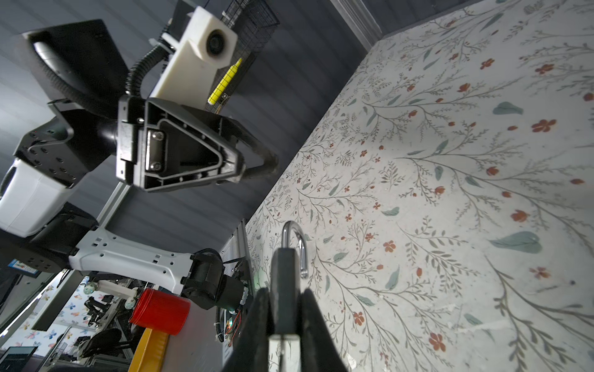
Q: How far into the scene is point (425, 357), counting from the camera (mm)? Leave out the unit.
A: 200
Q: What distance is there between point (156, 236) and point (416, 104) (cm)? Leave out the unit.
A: 82.6
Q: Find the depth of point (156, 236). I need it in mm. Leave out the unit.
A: 721
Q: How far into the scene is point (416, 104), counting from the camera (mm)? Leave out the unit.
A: 379
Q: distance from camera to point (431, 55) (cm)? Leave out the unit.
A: 41.6
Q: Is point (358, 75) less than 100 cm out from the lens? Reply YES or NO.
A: YES
